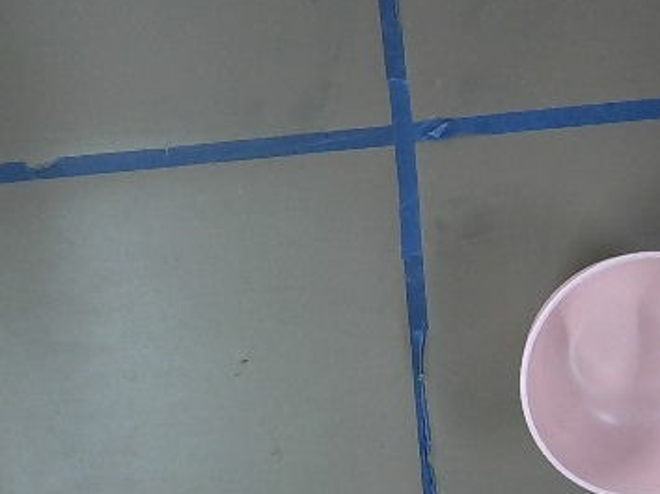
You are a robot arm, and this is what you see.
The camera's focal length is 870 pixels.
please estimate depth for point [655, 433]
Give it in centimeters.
43.0 cm.
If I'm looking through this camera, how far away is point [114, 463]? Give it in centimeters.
46.9 cm.
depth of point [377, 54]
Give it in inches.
16.8 in.
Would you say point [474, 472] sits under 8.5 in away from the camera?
Nope.
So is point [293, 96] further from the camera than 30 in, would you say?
Nope.
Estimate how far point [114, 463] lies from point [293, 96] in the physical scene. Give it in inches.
8.6 in.
